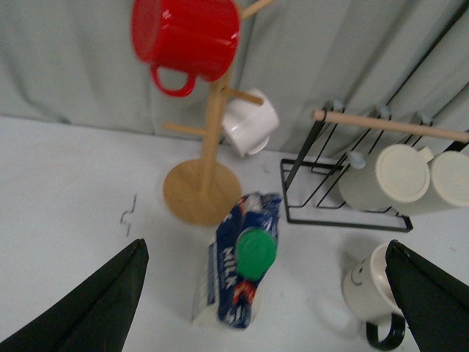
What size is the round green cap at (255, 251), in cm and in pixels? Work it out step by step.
Actual size ≈ 3.7 cm
Edge pixels: (255, 229), (255, 279)
Apparent size = 279 - 229 = 50 px
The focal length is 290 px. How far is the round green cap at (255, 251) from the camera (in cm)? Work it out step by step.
Depth = focal length × actual size / apparent size = 290 × 3.7 / 50 = 21.5 cm
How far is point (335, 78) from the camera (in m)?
0.41
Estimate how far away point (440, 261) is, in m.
0.48
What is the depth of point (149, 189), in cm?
46.7
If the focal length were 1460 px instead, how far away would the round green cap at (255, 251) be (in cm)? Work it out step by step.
Depth = focal length × actual size / apparent size = 1460 × 3.7 / 50 = 108.0 cm
